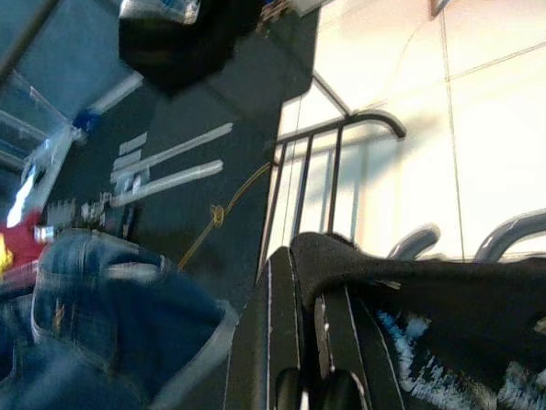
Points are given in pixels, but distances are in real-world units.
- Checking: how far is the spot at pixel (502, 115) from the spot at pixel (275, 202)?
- 72.4 cm.
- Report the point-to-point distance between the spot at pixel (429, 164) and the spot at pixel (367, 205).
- 20.5 cm.
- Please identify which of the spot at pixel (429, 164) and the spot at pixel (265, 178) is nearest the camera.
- The spot at pixel (429, 164).
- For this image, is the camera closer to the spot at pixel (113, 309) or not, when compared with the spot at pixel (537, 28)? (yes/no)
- Yes.
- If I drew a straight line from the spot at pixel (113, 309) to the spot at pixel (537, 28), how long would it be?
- 124.8 cm.
